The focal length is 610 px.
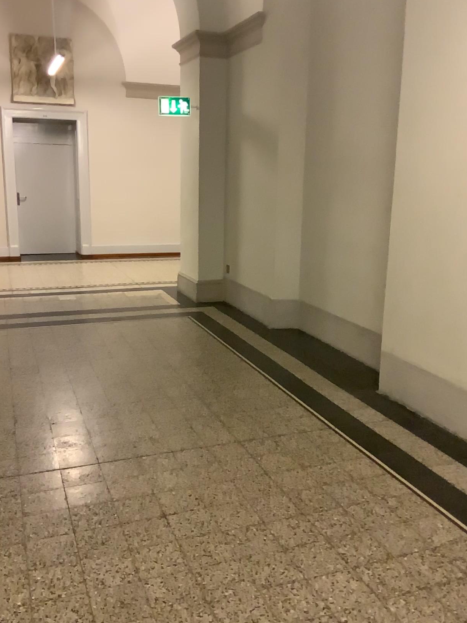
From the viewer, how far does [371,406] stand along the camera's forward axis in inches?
162

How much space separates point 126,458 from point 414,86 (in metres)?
2.86

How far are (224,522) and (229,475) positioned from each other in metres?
0.42

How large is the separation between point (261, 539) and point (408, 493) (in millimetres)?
842

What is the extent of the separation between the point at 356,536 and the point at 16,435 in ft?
6.57

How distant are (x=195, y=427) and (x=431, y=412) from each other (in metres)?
1.49

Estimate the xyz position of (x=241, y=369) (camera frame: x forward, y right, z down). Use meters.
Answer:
(4.86, 0.06, 0.46)

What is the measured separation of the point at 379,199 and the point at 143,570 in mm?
3384

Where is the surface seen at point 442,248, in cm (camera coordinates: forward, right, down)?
(371, 127, -38)

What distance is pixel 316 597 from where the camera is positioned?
2.30m

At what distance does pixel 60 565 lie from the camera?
7.99ft

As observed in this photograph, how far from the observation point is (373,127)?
184 inches

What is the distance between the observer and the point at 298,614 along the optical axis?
2.21m

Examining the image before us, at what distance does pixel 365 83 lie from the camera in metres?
4.68

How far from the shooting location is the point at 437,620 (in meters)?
2.19

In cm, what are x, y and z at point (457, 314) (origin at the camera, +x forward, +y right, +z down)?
(363, 133, 2)

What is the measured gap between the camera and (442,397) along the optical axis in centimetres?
377

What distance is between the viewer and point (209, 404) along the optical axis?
13.6ft
